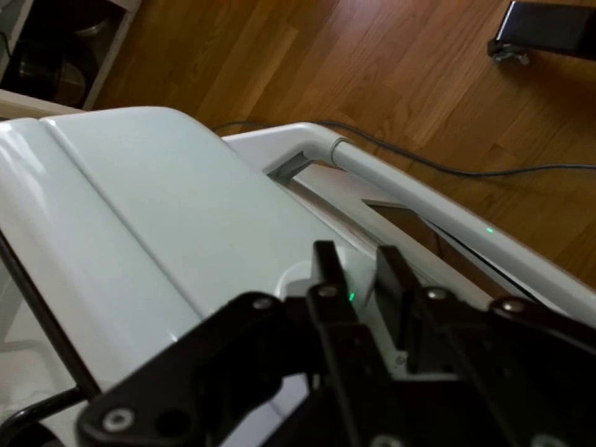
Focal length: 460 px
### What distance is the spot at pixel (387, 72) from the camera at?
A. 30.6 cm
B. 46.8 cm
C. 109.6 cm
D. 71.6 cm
C

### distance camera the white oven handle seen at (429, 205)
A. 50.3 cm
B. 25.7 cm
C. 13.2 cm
B

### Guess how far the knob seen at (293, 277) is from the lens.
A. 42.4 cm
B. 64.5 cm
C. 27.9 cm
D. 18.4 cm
D

